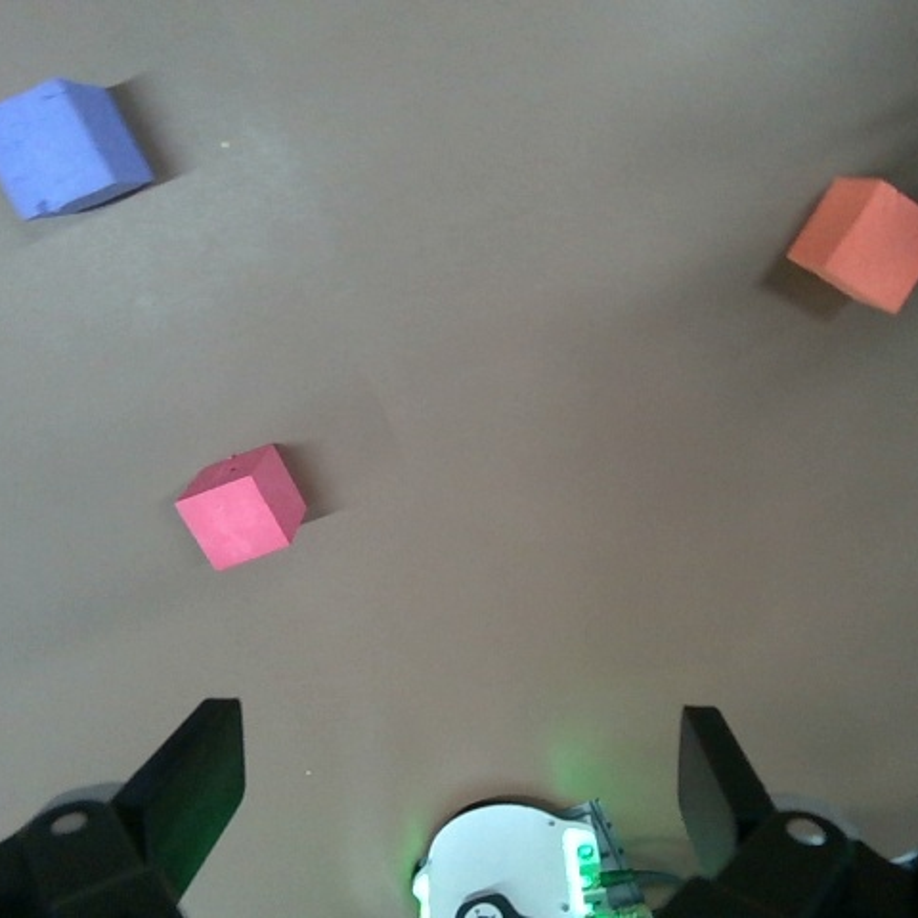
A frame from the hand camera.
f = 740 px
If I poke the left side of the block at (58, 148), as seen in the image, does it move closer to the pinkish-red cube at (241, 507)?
yes
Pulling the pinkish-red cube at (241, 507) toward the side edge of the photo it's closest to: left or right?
left
